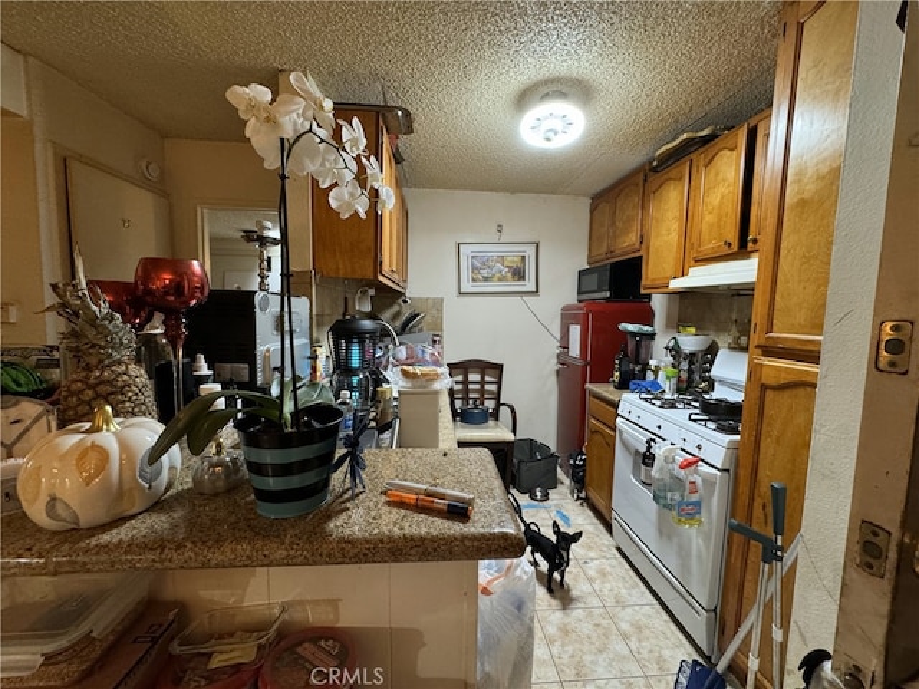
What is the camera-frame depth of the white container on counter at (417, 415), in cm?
109.9
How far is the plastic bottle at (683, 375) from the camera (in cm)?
214.3
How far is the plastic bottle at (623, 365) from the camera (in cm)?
229.2
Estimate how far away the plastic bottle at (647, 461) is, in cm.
165.2
